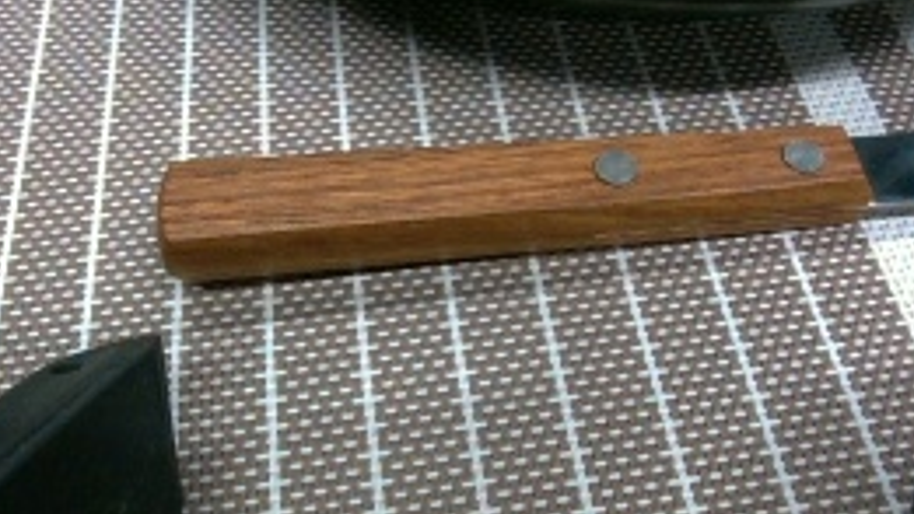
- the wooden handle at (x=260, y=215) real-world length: 9.6 cm
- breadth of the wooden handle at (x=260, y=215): 1.5 cm
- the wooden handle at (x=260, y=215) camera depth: 9.8 cm
